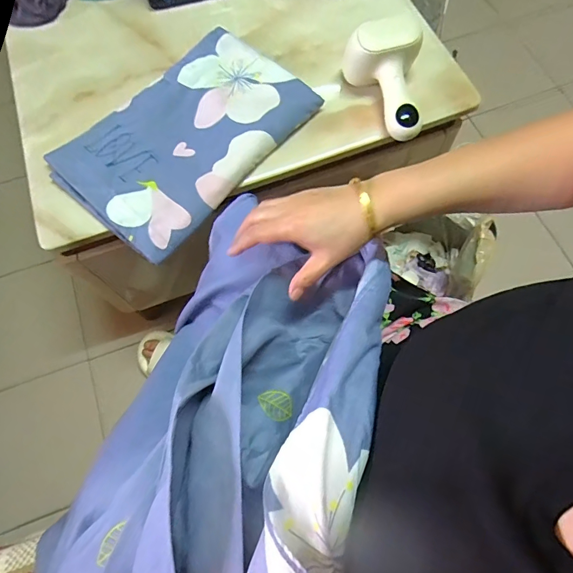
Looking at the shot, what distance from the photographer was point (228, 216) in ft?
1.81

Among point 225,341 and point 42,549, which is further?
point 42,549

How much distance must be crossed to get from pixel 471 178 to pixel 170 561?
412mm

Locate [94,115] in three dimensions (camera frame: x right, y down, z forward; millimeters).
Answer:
(-326, -291, 691)

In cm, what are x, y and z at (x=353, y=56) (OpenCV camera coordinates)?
(10.6, -36.3, 64.0)

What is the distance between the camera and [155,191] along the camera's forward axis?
61.1 cm

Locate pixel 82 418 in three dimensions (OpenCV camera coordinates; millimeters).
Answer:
(-478, 309, 950)

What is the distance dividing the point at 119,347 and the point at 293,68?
0.73 metres

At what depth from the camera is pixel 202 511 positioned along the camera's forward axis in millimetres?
339

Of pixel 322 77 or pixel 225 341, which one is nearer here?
pixel 225 341

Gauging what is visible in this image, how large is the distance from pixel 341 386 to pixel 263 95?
0.50 metres

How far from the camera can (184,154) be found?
0.63 metres

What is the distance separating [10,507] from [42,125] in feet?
2.61

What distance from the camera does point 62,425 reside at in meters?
0.94

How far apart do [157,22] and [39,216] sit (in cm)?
44.0

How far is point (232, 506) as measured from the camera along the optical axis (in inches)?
13.15

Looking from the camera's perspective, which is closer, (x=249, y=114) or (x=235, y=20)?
(x=249, y=114)

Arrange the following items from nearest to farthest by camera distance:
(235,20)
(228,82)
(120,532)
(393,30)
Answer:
(120,532) < (393,30) < (228,82) < (235,20)

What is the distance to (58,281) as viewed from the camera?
1172mm

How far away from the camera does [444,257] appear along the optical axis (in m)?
0.91

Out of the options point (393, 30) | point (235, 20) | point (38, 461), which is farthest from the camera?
point (38, 461)

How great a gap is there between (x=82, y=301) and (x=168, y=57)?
61.3 cm

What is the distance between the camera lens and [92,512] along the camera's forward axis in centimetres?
42.1
